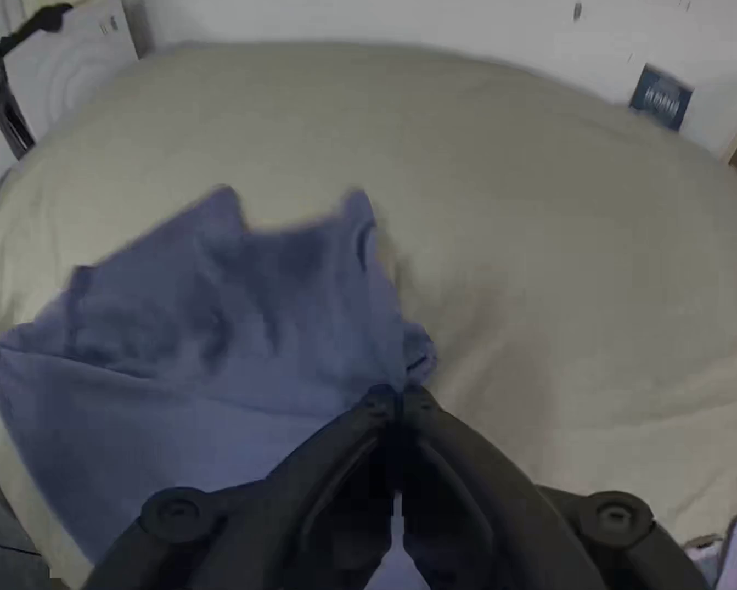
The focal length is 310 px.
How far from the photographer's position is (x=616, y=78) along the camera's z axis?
498 mm

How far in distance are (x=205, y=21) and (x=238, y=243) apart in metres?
1.182

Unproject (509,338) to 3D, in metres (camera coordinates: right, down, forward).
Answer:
(0.125, 0.042, 0.260)

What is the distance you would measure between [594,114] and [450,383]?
74.6 centimetres

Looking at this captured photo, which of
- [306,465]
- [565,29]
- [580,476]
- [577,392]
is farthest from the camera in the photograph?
[565,29]

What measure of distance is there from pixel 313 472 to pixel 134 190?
535 millimetres

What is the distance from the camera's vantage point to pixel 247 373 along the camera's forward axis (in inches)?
9.46

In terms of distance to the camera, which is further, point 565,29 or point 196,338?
point 565,29

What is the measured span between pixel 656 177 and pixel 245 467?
2.410ft

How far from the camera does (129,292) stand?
280 millimetres

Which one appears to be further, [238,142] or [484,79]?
[484,79]

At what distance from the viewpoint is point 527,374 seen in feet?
0.795

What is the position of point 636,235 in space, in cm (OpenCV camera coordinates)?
(35.6, -6.8, 30.7)

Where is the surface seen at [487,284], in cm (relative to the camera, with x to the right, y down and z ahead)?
(11.5, -0.9, 29.0)

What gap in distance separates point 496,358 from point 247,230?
10.95 inches

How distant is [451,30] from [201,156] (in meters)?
0.698

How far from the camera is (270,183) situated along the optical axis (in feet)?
1.246

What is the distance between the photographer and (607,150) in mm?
426

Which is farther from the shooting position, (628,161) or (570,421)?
(628,161)

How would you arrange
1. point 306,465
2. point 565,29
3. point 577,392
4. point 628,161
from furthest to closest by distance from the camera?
point 565,29 → point 628,161 → point 577,392 → point 306,465

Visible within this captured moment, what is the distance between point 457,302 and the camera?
282mm

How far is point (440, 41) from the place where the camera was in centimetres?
63.3

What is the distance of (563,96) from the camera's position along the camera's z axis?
0.574m
